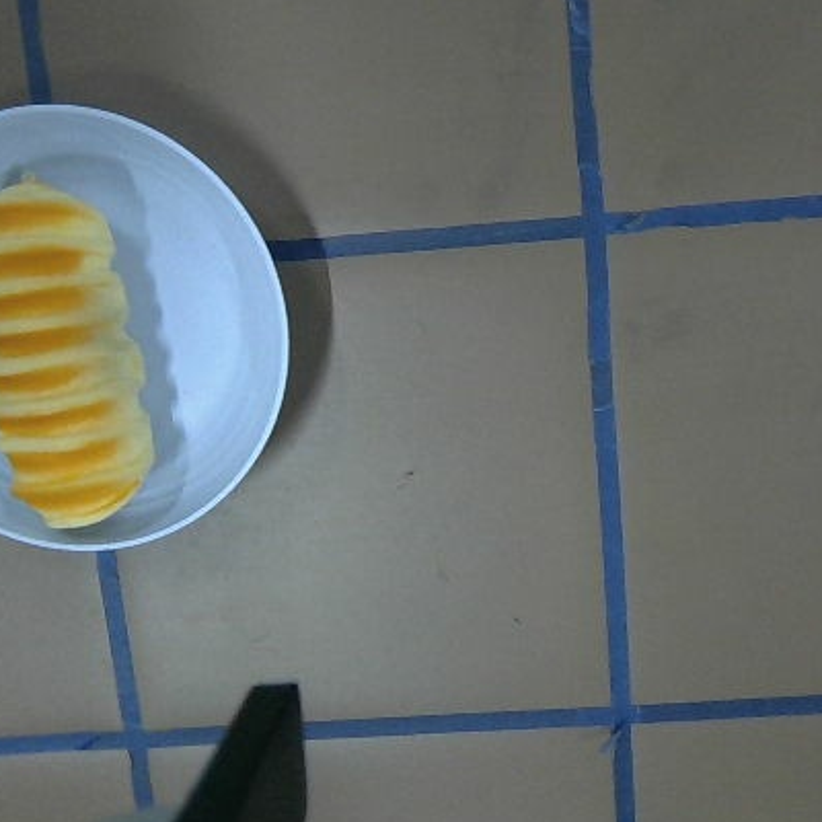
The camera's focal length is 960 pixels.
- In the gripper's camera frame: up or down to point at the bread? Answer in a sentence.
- Seen from the hand camera, aiming at the bread calls for a shift up.
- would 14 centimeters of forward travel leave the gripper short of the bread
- Yes
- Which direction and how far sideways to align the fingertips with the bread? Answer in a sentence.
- For the fingers to line up with the bread, the hand should shift 20.7 centimeters left.
